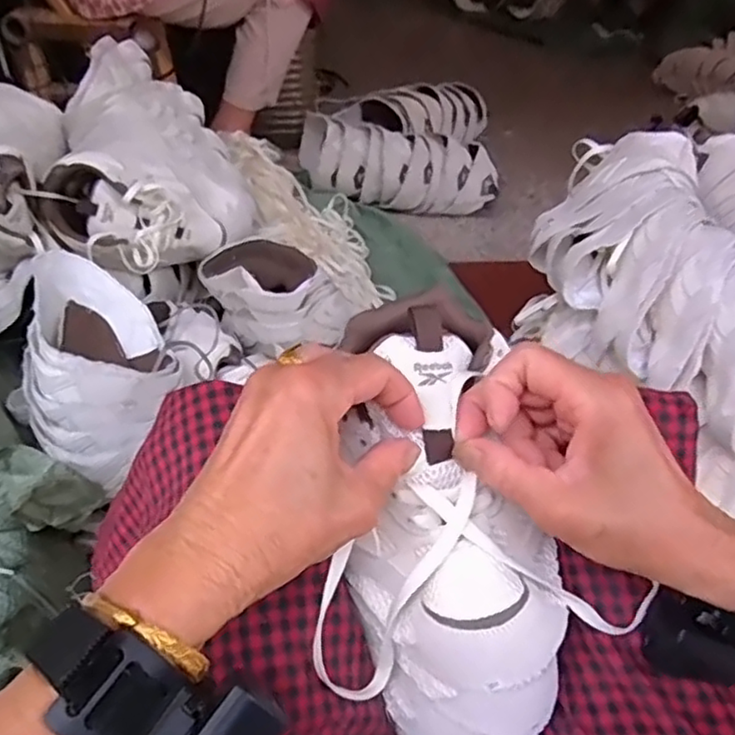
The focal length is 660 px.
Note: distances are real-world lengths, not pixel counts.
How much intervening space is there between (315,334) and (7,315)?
388mm

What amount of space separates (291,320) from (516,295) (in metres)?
0.448

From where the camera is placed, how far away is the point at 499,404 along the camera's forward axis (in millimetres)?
308

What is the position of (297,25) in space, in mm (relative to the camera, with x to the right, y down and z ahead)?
(-133, -650, 1287)

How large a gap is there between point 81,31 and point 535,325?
0.979 metres

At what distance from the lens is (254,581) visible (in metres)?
0.246

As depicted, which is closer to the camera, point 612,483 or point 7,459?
point 612,483

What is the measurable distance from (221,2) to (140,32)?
0.160 meters

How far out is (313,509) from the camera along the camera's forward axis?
0.260 metres

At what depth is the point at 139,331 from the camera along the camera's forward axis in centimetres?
76.5

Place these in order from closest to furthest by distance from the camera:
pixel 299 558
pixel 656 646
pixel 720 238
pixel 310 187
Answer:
pixel 299 558 → pixel 656 646 → pixel 720 238 → pixel 310 187

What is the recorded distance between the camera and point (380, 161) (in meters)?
1.259

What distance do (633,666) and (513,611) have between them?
80 millimetres

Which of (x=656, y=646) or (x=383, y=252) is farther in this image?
(x=383, y=252)

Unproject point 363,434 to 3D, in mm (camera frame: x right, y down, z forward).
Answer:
(-2, 34, 331)

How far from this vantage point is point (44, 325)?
66.5 centimetres

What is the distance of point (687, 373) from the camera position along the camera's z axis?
67.2cm

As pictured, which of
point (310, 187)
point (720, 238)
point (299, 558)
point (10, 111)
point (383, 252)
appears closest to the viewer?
point (299, 558)

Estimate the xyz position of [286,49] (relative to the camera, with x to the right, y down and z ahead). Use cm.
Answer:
(-15.6, -61.5, 130.9)

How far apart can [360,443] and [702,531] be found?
0.162m

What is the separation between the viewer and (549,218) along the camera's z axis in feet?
2.740

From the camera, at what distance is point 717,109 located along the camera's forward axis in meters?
1.571
